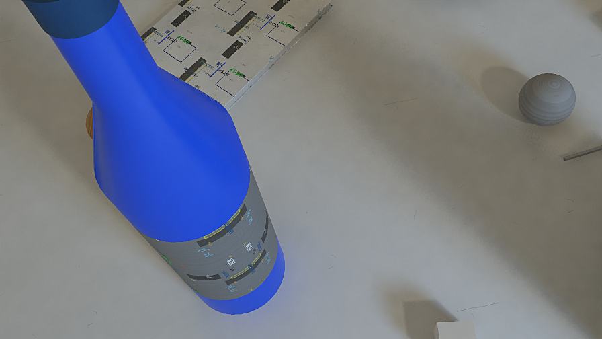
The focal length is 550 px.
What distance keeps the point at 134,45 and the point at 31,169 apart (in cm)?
36.0

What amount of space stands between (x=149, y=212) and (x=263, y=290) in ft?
0.537

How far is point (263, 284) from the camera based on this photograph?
40.2 cm

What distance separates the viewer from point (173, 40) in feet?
1.859

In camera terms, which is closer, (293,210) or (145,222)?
(145,222)

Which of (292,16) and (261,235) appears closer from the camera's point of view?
(261,235)

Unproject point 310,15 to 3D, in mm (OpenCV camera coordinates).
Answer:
(10, -156, 562)

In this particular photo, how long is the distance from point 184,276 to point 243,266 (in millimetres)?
40

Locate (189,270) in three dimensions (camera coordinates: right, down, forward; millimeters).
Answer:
(-69, 63, 343)

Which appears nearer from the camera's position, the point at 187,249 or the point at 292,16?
the point at 187,249

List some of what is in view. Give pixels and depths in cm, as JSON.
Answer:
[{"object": "bottle", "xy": [168, 159], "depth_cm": 25.3}, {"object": "ball", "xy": [547, 99], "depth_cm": 44.8}]

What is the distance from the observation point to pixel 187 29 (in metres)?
0.572

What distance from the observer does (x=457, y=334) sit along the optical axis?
382 mm

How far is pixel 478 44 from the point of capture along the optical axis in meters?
0.534

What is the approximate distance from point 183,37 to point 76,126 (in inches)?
5.43

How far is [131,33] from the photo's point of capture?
0.699 feet

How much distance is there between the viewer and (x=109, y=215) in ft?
1.594

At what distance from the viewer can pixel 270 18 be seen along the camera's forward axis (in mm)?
567
